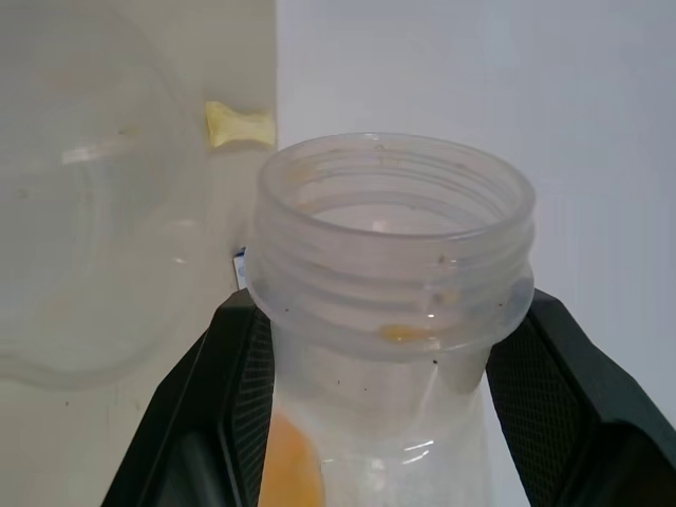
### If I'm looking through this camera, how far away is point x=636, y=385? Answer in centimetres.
Estimated at 6.0 centimetres.

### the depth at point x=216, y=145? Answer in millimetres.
Depth: 438 millimetres.

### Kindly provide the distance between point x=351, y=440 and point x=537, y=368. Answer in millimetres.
Roughly 47 millimetres in a straight line.

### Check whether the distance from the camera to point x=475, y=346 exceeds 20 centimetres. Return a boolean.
False

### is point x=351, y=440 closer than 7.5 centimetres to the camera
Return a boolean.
False

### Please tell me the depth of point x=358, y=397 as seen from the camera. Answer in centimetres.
8.3 centimetres, roughly.

